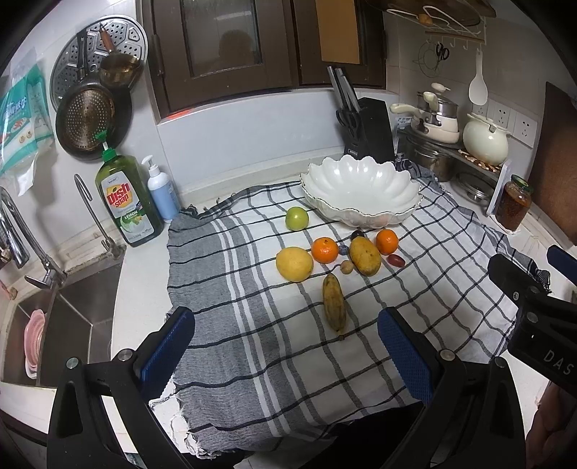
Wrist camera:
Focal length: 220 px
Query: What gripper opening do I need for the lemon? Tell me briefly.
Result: Somewhere near 5.9 centimetres.
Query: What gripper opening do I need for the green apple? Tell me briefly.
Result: Somewhere near 4.8 centimetres.
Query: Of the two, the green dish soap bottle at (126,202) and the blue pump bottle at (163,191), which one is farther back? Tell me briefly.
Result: That's the blue pump bottle.
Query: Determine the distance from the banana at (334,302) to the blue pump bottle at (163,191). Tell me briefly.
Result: The distance is about 45.3 centimetres.
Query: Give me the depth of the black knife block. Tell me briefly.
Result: Maybe 50.6 centimetres.
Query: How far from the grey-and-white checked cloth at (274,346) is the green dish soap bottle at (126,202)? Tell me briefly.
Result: ~43.5 centimetres
